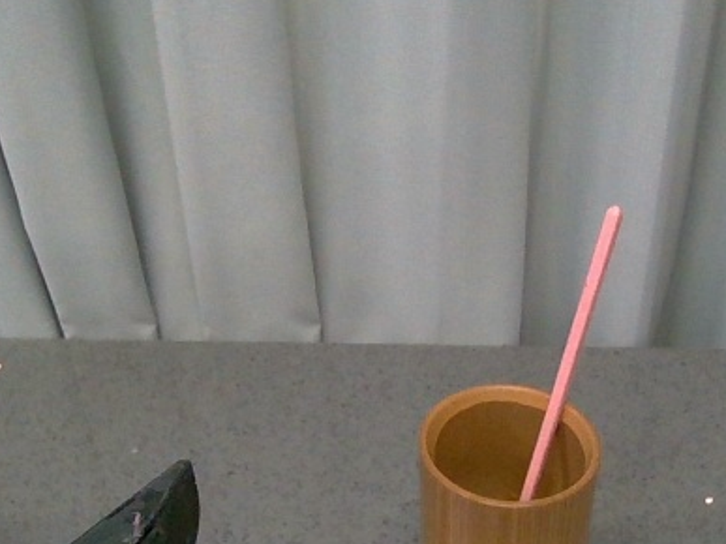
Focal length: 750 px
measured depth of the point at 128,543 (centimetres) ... 8
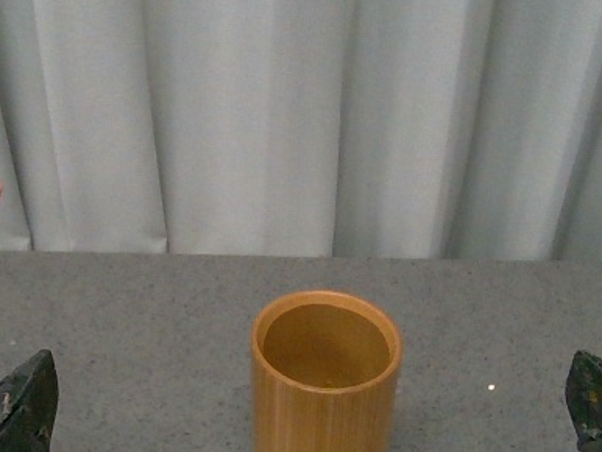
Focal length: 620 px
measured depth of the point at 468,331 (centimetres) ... 55
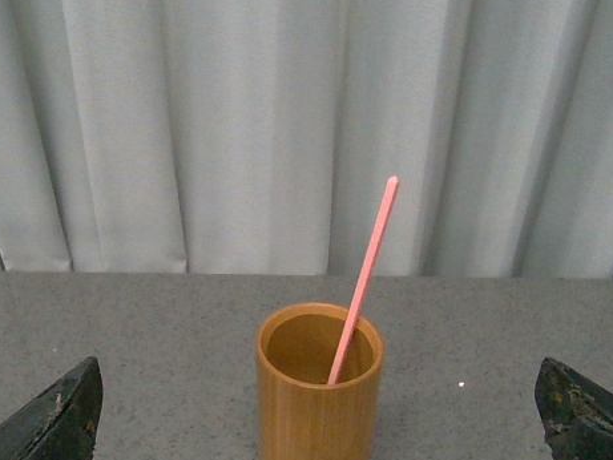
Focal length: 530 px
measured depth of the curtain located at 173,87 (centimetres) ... 55
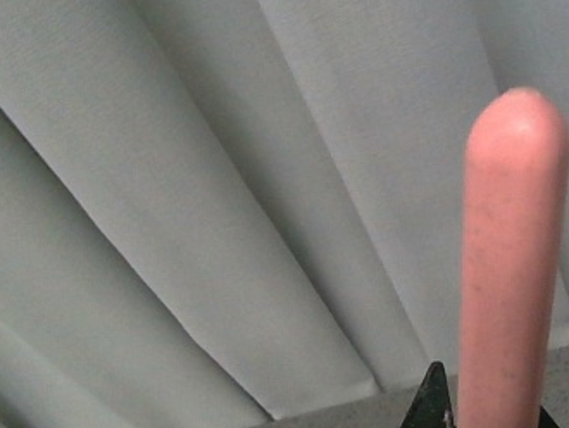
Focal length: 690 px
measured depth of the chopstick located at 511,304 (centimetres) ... 6
